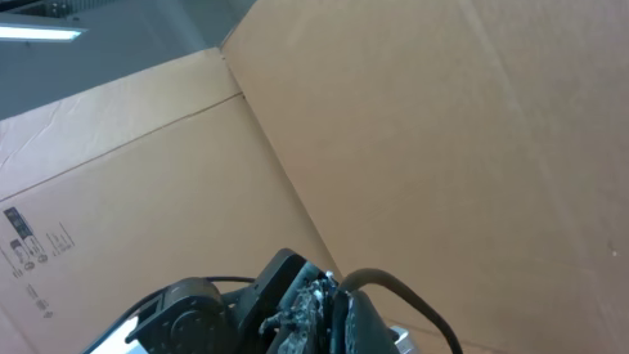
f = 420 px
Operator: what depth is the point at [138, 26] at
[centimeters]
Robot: The depth is 415 centimeters.
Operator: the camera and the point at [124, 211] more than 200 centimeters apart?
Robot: no
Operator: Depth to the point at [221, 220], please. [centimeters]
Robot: Around 112 centimeters.
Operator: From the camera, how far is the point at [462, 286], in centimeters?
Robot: Its depth is about 73 centimeters.
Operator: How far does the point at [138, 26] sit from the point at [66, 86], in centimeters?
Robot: Approximately 89 centimeters.
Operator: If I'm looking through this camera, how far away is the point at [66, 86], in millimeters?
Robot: That's 3812 millimeters.
